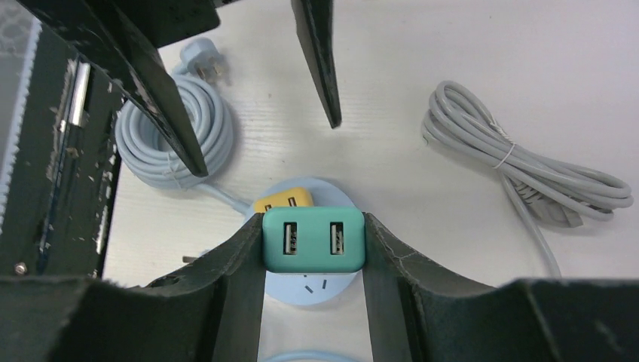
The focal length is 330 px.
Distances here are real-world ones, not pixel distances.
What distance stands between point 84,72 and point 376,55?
0.317 metres

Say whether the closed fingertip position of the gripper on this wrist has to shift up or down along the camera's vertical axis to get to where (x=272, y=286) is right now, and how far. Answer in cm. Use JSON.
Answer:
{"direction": "down", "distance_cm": 7.0}

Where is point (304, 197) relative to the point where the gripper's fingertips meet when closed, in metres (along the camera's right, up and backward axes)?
(-0.008, 0.005, -0.087)

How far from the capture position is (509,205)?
0.290 meters

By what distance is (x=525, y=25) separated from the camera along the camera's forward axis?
312 mm

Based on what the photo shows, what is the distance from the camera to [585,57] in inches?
11.86

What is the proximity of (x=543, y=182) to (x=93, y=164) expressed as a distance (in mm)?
424

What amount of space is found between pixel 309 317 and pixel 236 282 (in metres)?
0.231

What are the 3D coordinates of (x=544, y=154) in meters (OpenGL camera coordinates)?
(0.205, 0.025, -0.293)

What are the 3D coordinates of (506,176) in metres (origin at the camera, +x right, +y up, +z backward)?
(0.163, 0.005, -0.280)

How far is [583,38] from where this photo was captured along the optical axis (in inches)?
11.96

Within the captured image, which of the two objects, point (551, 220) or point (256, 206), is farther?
point (551, 220)

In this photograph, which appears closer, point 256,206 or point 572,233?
point 256,206

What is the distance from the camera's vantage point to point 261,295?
0.120 metres

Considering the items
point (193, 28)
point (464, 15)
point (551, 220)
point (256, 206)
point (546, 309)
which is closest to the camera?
point (546, 309)

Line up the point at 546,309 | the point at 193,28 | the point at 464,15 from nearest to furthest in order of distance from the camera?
the point at 546,309
the point at 193,28
the point at 464,15

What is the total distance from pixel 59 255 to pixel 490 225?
0.418 m

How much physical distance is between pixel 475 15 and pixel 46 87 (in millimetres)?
459

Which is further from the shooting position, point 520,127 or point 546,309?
point 520,127

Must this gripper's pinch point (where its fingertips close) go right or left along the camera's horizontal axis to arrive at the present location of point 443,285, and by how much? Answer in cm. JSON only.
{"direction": "right", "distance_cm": 2.8}

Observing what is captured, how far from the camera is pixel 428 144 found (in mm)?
305

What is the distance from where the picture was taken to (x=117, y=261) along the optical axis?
32.1 centimetres

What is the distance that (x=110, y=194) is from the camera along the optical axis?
0.332m

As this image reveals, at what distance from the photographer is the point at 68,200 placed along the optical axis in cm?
33.5

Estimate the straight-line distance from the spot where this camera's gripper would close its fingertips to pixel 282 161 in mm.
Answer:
176

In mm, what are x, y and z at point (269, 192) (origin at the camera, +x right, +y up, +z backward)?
(-43, -9, -291)

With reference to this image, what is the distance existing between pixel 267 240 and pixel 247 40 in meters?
0.282
